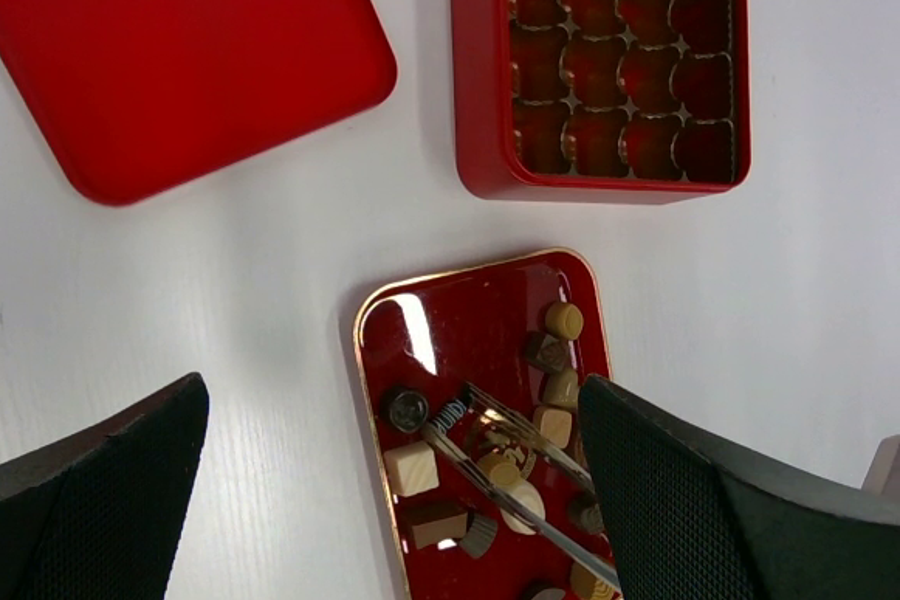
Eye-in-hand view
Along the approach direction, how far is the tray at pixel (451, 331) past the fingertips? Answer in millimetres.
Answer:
Along the gripper's pointing direction, the tray at pixel (451, 331) lies ahead of the fingertips by 150 mm.
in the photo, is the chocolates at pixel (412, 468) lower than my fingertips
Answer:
Yes.
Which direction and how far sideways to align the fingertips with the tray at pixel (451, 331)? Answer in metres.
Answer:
Seen from the wrist camera, the tray at pixel (451, 331) is offset from the fingertips by 0.033 m to the right.
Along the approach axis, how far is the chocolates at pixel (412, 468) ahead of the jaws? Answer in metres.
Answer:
The fingertips would come level with the chocolates at pixel (412, 468) after a forward move of 0.074 m.
